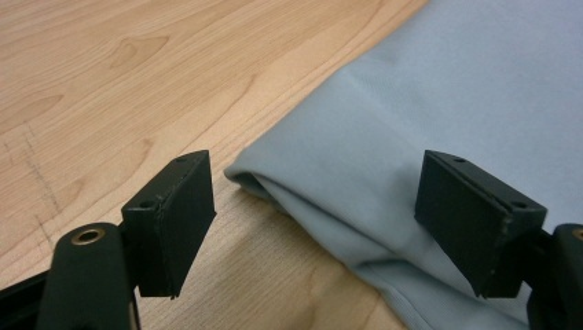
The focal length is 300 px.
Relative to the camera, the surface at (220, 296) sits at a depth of 11 centimeters.
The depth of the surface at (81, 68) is 17 centimeters.
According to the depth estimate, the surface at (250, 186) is 13 centimeters from the camera.
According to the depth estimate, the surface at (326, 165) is 10 centimeters from the camera.
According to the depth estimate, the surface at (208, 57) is 17 centimeters from the camera.
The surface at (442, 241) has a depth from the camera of 9 centimeters.
